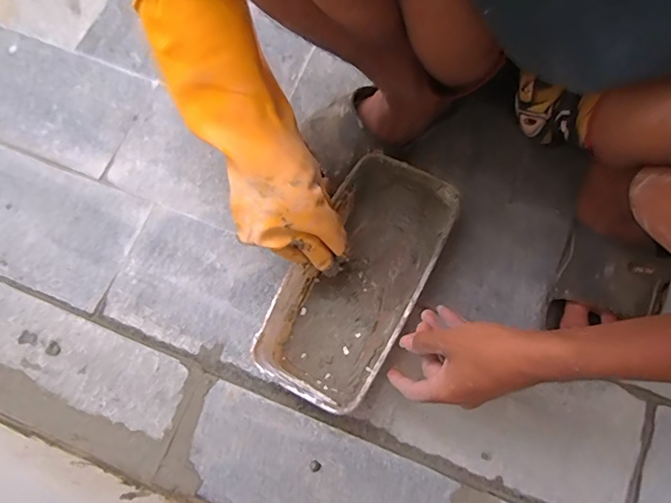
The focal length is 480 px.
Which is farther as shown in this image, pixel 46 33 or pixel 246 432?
pixel 46 33

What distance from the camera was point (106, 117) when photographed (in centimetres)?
61.7

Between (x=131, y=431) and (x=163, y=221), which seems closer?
(x=131, y=431)

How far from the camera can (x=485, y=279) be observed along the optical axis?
0.519m

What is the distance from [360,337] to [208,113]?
10.59 inches

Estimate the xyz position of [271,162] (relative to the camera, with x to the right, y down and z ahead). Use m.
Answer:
(-0.052, -0.073, 0.397)

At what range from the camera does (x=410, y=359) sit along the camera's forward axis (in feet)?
1.699

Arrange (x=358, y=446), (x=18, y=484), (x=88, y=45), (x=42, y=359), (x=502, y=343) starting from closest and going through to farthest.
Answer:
(x=502, y=343)
(x=18, y=484)
(x=358, y=446)
(x=42, y=359)
(x=88, y=45)

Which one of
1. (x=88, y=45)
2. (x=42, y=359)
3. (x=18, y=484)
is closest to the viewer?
(x=18, y=484)

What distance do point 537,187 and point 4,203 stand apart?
0.628 m

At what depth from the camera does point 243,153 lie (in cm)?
39.4

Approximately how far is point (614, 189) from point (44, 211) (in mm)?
629

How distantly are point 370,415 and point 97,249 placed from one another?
1.197 ft

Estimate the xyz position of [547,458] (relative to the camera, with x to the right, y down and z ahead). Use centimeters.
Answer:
(21.6, 21.0, 46.7)

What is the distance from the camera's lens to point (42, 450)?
46.1 centimetres

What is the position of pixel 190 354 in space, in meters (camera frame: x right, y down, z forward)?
(-0.157, 0.112, 0.528)

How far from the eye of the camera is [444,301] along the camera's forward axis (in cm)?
52.2

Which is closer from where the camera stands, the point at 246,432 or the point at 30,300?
the point at 246,432

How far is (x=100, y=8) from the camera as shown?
66.8cm

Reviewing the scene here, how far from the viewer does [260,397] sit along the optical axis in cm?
49.9

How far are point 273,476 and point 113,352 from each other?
0.215m

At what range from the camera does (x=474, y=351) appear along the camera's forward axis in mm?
364

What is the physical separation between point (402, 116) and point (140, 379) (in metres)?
0.393
